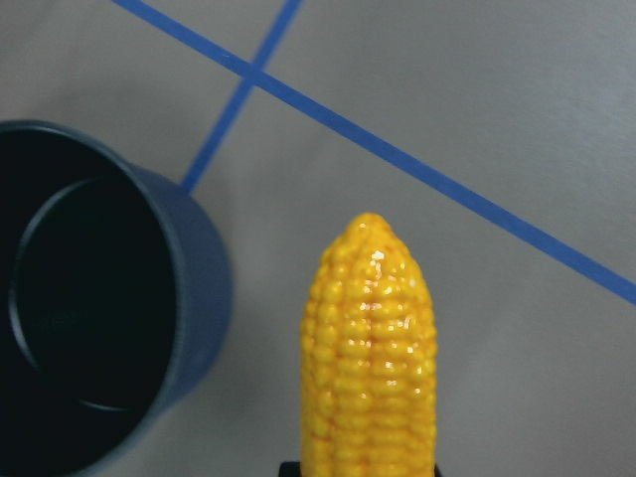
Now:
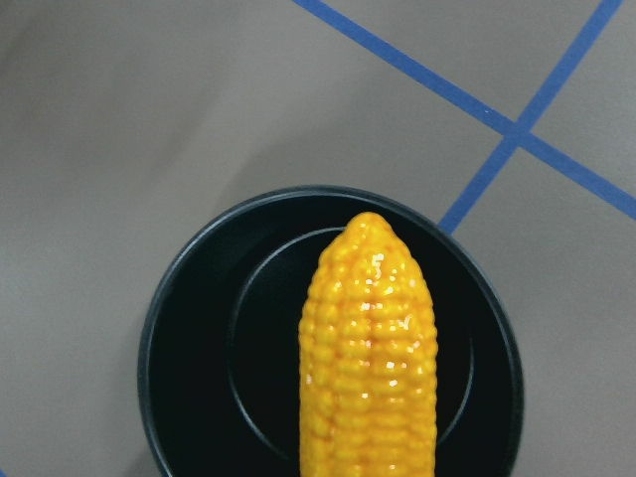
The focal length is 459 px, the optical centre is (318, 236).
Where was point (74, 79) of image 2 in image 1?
out of view
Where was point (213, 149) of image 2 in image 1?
out of view
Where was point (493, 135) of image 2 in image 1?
[231, 76]
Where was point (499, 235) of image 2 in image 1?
[242, 169]
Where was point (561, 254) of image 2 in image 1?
[296, 181]
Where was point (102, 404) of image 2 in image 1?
out of view
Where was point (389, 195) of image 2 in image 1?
[145, 142]
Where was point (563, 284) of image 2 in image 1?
[300, 209]
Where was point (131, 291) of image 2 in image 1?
out of view
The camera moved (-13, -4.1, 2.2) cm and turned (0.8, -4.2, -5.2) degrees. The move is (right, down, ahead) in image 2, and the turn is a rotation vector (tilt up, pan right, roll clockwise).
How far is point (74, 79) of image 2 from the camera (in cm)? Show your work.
In image 1: out of view, so can't triangulate
Depth ≈ 34.5 cm
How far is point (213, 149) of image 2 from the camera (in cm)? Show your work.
In image 1: out of view, so can't triangulate
Depth ≈ 31.6 cm
